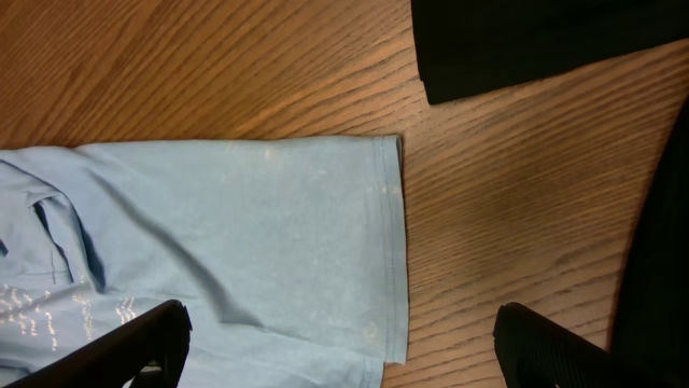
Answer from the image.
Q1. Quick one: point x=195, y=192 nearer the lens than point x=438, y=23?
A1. no

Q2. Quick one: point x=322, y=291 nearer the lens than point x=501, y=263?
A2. no

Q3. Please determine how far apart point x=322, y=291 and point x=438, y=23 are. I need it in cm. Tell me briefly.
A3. Best guess: 19.9 cm.

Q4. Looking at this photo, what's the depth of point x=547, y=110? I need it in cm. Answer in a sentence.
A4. The camera is 19.5 cm from point x=547, y=110.

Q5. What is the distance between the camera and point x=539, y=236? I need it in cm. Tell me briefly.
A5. 21.0 cm, roughly.

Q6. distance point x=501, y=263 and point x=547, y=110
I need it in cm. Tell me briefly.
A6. roughly 9.6 cm

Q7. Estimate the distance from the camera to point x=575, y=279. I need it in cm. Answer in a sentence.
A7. I'd estimate 20.8 cm.

